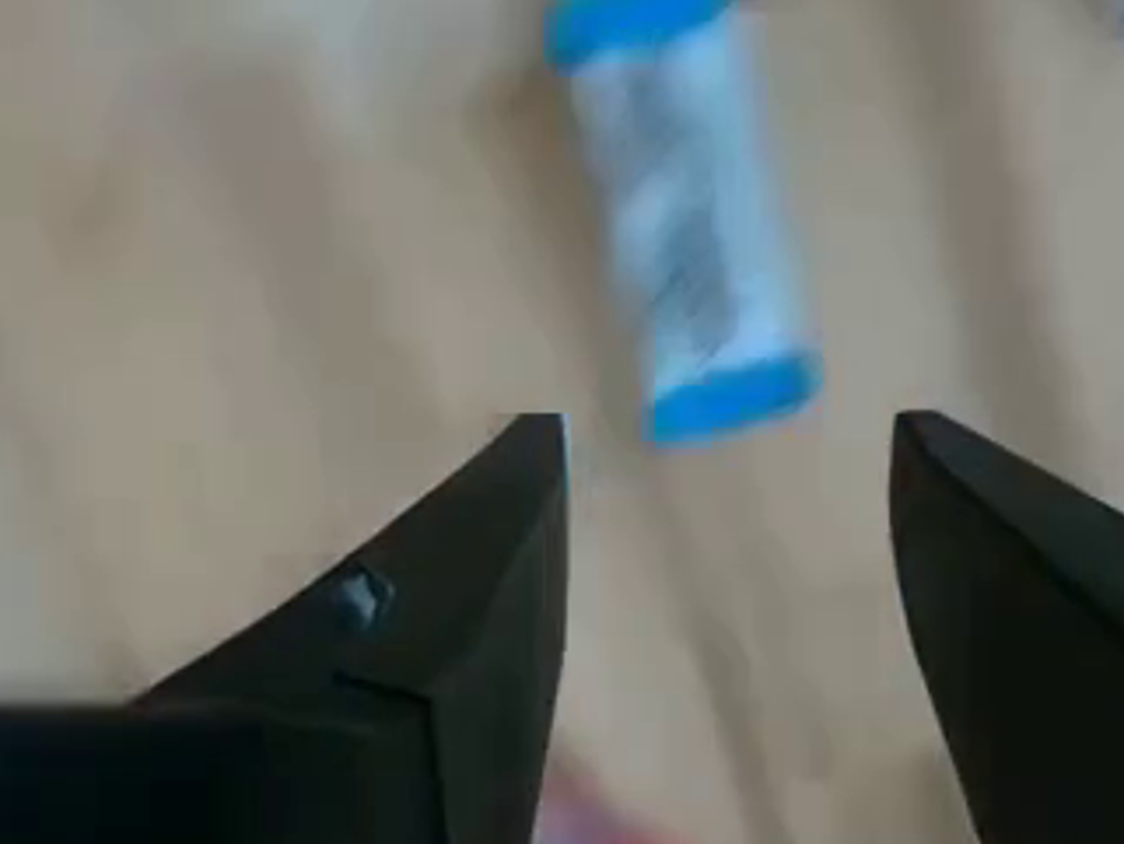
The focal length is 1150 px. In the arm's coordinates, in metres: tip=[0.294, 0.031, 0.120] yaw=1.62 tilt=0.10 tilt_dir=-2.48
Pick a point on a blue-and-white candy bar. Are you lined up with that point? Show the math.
Blue-and-white candy bar: at (681, 201)
Where the gripper would land: (739, 212)
Error right in the picture ~ -0.011 m
Error up in the picture ~ 0.003 m
Picture right, in the arm's axes = (cos(yaw), sin(yaw)) = (cos(1.62), sin(1.62)) = (-0.049, 0.999)
Picture up, in the arm's axes = (-sin(yaw), cos(yaw)) = (-0.999, -0.049)
Move = error right * picture right + error up * picture up = -0.011 * (-0.049, 0.999) + 0.003 * (-0.999, -0.049) = (-0.002, -0.011) m
New position = tip + move = (0.294, 0.031) + (-0.002, -0.011) = (0.292, 0.020) m
Length of the move = sqrt((-0.002)**2 + (-0.011)**2) = 0.011 m
Lined up (within 0.02 m)? 0.011 < 0.02, so yes
